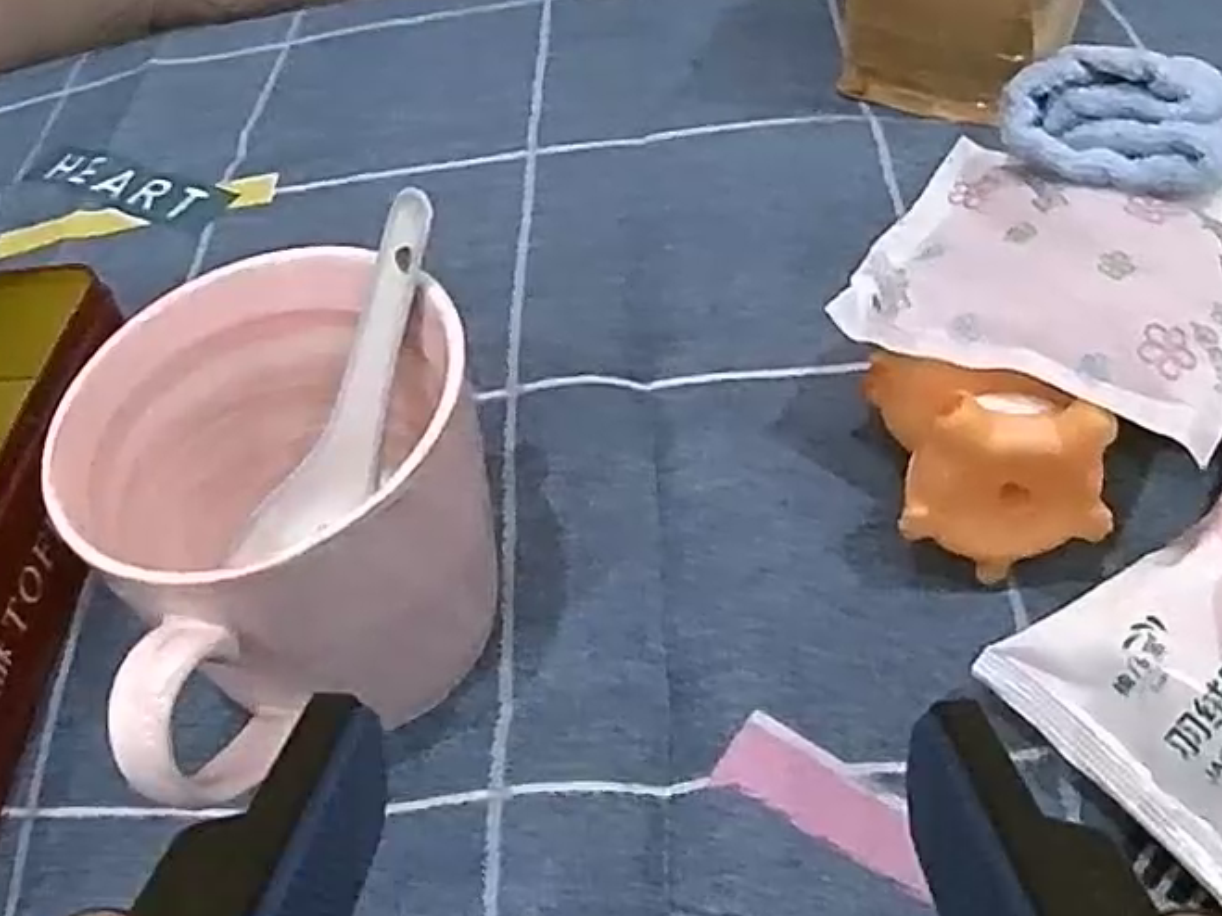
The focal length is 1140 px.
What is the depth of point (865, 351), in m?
0.322
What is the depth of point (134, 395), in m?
0.247
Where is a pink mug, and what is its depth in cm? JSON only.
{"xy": [203, 397], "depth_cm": 26.1}
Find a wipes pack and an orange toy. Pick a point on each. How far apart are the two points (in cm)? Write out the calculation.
Wipes pack: at (1172, 690), depth: about 20.6 cm
Orange toy: at (1007, 457), depth: about 23.5 cm
Difference in the image plane: about 5.4 cm
Depth difference = 23.5 - 20.6 = 2.9 cm
Distance = sqrt(difference in the image plane^2 + depth difference^2) = sqrt(5.4^2 + 2.9^2) = 6.1 cm
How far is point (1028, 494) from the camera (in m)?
0.241
